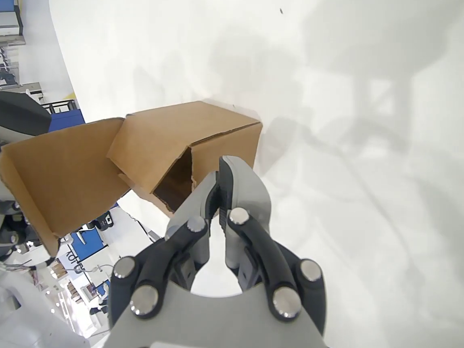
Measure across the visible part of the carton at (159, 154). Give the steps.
True size ≈ 18.6 cm
Edge pixels: (20, 204), (258, 120)
Size in the image = √((258 − 20)² + (204 − 120)²) = 252 px
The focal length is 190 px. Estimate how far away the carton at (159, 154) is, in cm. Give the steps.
Depth = focal length × true size ÷ size in the image = 190 × 18.6 ÷ 252 = 14.0 cm
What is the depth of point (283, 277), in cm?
6.3
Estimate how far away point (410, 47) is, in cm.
9.2
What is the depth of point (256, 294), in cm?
6.0
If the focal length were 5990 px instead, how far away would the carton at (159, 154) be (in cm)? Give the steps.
Depth = focal length × true size ÷ size in the image = 5990 × 18.6 ÷ 252 = 442.1 cm
